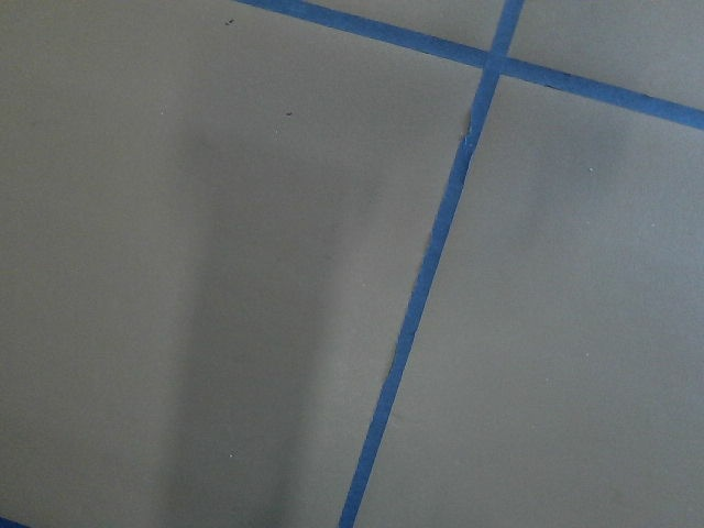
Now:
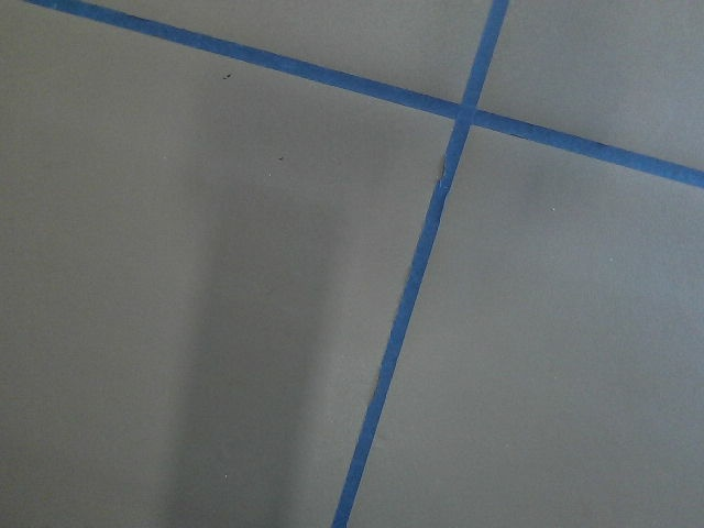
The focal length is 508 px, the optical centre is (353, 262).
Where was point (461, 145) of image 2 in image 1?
[489, 98]
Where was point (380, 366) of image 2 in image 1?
[396, 341]
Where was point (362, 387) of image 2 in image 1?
[377, 363]
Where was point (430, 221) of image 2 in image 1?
[453, 183]
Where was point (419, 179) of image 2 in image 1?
[442, 136]
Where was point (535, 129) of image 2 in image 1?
[572, 79]
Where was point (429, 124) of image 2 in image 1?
[454, 74]
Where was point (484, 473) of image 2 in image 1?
[507, 455]
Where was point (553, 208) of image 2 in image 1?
[591, 168]
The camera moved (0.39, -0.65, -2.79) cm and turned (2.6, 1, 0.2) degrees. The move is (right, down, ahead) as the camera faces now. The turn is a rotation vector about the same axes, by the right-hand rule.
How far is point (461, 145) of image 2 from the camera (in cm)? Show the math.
Same point in image 1: (489, 98)
Lens distortion: small
Without the rotation = (489, 98) rotated by (-2.6, -1, -0.2) degrees = (477, 123)
Shift in y = 123 - 145 = -22 px
Pixels from centre = 123 - 262 = -139 px
Depth = (focal length * move down - pixels from centre * move ahead) / shift = (508 * (-0.65) - (-139) * (-2.79)) / (-22) = (-330.2 - 387.81) / (-22) = -718.01 / (-22) = 32.6 cm
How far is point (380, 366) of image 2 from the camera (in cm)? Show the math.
Same point in image 1: (396, 341)
Lens distortion: small
Without the rotation = (396, 341) rotated by (-2.6, -1, -0.2) degrees = (388, 365)
Shift in x = 388 - 380 = 8 px, too small to triangulate
Estimated depth: about 35.0 cm
